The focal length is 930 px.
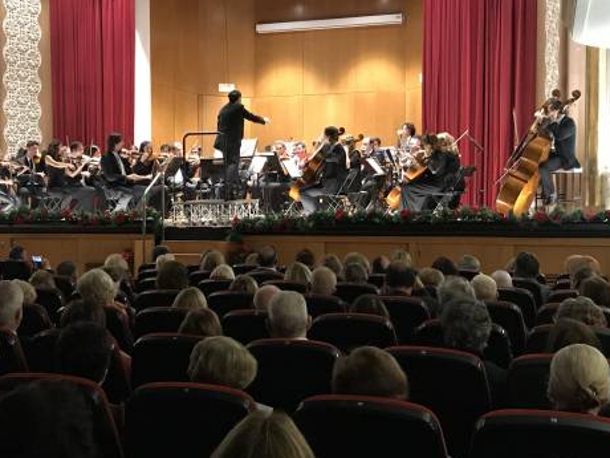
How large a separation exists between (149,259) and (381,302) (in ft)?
20.3

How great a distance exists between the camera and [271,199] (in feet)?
43.1

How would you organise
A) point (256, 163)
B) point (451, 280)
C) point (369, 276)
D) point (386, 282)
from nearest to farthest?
point (451, 280)
point (386, 282)
point (369, 276)
point (256, 163)

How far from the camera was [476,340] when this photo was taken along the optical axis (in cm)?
382

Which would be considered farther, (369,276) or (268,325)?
(369,276)

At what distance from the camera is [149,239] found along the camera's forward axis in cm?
1057

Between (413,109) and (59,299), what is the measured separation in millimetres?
13464

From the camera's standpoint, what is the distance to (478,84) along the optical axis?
14.9m

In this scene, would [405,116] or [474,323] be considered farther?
[405,116]

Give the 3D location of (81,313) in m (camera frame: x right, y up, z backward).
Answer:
(-0.98, -0.37, -4.00)

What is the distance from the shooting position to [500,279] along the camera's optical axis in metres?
5.86

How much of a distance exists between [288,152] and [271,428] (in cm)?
1274

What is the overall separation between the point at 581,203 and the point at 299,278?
28.9 feet

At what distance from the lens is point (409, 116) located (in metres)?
18.2

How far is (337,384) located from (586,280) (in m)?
2.85

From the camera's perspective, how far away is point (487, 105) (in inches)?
584

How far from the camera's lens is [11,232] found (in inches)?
442

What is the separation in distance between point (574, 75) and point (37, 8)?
9.21 metres

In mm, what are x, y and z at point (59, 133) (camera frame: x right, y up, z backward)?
(-4479, 1742, -16691)

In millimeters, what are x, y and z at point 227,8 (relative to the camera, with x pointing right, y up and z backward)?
(-1608, 4549, -19214)

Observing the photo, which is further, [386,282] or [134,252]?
[134,252]

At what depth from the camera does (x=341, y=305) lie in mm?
4932

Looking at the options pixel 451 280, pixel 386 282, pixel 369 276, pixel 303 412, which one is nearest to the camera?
pixel 303 412
